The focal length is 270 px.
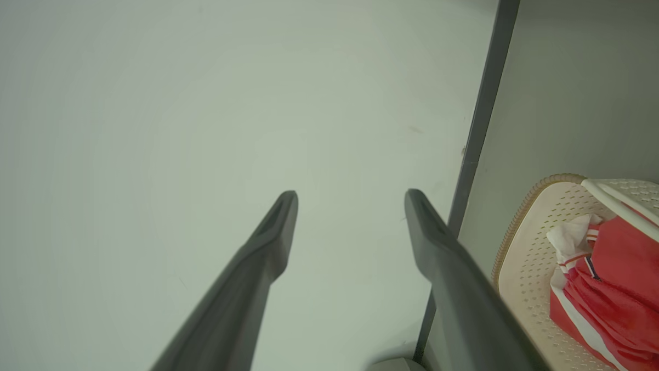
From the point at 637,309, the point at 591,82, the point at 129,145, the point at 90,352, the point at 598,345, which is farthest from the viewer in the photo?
the point at 90,352

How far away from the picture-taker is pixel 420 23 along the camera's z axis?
0.47 metres

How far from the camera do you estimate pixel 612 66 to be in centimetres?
34.4

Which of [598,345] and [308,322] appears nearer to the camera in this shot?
[598,345]

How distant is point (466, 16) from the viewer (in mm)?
478

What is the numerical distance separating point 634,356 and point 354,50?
56.5 cm

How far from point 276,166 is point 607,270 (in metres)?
0.54

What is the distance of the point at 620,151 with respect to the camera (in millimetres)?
348

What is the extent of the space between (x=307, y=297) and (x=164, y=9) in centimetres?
79.5

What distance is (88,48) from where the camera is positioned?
0.41 m

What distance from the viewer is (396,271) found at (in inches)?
34.05

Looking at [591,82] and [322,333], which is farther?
[322,333]

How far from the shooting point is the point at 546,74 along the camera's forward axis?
0.45 metres

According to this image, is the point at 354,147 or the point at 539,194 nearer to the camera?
the point at 539,194

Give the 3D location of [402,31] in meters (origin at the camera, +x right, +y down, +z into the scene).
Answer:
(0.129, -0.273, 0.476)

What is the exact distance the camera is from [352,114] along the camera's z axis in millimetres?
550

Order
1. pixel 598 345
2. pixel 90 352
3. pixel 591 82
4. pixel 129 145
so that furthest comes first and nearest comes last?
1. pixel 90 352
2. pixel 129 145
3. pixel 591 82
4. pixel 598 345

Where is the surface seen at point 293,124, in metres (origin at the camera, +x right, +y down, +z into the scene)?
(-0.070, -0.121, 0.541)

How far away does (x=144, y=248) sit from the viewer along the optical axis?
633 mm

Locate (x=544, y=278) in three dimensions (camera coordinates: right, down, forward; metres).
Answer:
(0.362, 0.156, 0.435)

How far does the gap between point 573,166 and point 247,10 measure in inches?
22.68

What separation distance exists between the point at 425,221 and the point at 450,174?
0.65 metres

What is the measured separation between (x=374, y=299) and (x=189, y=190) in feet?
2.27
